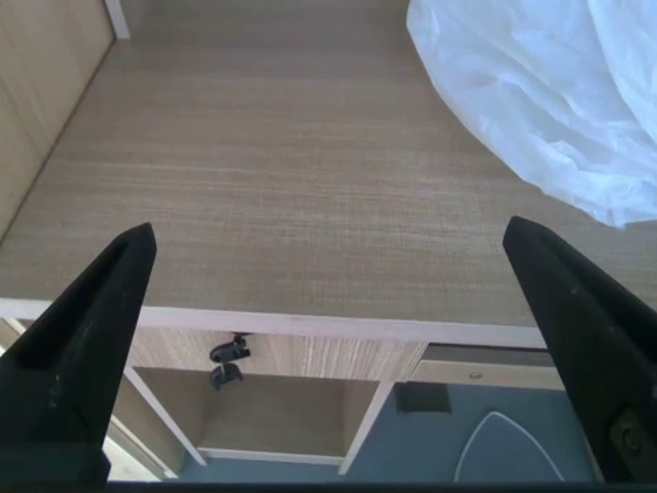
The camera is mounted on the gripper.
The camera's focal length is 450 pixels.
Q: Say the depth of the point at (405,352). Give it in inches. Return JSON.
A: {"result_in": 13.7}
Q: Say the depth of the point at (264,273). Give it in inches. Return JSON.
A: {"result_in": 11.6}
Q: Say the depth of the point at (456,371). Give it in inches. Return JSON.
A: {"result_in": 14.8}
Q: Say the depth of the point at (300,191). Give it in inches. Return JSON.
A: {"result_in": 13.4}
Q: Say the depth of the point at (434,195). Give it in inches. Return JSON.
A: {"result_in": 13.7}
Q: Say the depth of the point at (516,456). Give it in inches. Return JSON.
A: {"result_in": 36.7}
